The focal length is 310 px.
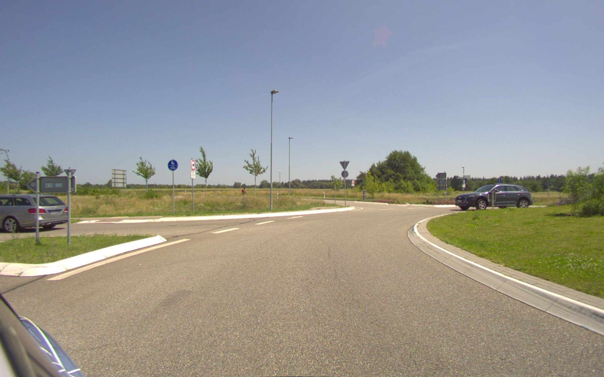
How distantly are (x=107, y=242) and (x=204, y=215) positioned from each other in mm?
8779

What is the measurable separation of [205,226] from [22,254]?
21.7 ft

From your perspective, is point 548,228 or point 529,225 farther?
point 529,225

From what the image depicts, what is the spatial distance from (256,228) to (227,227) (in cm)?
129

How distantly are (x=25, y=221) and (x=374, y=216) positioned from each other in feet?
49.9

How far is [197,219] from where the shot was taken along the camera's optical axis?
16.2 meters

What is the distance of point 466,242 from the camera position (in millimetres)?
6957

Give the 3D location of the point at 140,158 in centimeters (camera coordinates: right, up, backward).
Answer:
(-2494, 448, -4984)

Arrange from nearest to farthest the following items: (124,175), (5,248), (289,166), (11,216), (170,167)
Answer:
(5,248)
(11,216)
(170,167)
(289,166)
(124,175)

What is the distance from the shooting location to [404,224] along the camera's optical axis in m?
12.8

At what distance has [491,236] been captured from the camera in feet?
24.8

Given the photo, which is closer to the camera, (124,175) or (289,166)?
(289,166)

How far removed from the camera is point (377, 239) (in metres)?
8.77

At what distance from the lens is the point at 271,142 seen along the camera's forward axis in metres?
22.4

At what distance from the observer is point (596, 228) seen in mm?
7157

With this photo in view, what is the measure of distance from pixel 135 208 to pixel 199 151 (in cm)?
2389

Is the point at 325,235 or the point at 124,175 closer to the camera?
the point at 325,235

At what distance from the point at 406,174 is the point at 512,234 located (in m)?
66.6

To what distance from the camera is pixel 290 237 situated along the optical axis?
31.0 ft

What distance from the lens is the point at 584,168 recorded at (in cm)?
957

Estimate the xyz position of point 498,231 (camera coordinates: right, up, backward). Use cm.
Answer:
(529, -112, -824)

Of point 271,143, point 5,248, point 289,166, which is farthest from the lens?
point 289,166

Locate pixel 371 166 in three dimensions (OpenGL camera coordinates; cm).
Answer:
(1819, 490, -7694)
